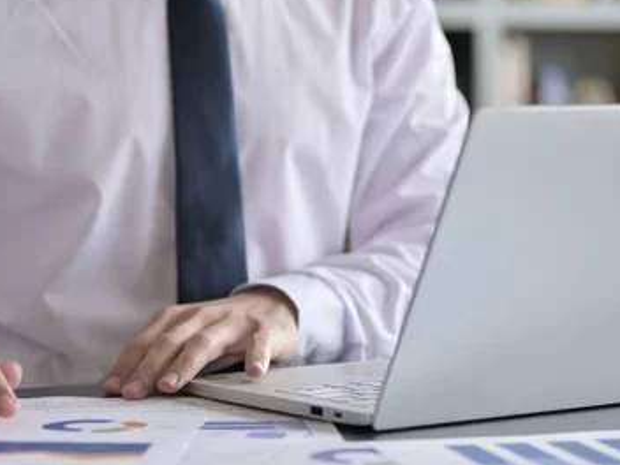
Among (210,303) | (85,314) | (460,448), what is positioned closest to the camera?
(460,448)

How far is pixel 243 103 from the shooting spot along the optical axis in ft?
4.91

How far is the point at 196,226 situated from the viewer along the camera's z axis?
1388 mm

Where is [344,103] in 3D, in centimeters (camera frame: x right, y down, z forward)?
(4, -14, 155)

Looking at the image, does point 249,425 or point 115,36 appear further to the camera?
point 115,36

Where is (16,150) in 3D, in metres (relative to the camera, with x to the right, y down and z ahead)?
(-0.29, -0.08, 1.43)

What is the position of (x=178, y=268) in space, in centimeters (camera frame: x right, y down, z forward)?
(-13, 4, 139)

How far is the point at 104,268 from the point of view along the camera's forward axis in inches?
57.7

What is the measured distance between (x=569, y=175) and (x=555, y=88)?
259 centimetres

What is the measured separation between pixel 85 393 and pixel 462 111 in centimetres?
72

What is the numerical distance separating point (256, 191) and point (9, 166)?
25 centimetres

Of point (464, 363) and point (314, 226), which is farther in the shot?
point (314, 226)

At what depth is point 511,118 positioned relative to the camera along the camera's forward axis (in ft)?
2.64

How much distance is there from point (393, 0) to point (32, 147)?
45cm

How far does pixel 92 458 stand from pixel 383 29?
893 mm

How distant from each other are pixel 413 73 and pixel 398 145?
0.28 feet

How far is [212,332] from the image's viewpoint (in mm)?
1140

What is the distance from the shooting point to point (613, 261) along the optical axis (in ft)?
3.00

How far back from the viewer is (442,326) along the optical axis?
86 cm

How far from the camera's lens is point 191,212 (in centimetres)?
139

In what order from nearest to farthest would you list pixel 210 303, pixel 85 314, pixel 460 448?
1. pixel 460 448
2. pixel 210 303
3. pixel 85 314

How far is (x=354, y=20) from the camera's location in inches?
63.0
